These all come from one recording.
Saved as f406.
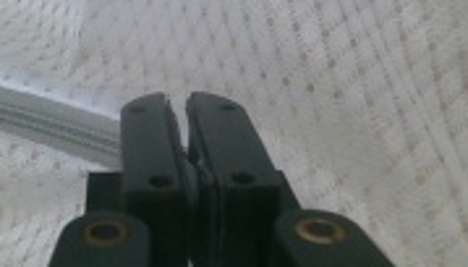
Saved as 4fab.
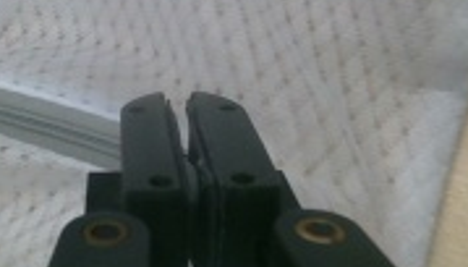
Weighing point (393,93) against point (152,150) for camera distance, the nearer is point (152,150).
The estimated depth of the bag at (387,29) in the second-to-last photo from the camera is 16.0 cm.
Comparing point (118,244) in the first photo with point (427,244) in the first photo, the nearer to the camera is point (118,244) in the first photo.
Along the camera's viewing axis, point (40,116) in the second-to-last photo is 15.2 cm out.
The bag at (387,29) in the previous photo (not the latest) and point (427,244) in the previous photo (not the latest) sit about 5.6 cm from each other.
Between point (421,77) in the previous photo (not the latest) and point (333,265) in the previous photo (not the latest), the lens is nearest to point (333,265) in the previous photo (not the latest).
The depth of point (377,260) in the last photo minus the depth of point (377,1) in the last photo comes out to -9.2 cm.
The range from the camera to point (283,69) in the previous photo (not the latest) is 16.6 cm.
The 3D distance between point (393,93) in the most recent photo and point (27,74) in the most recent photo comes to 9.9 cm.
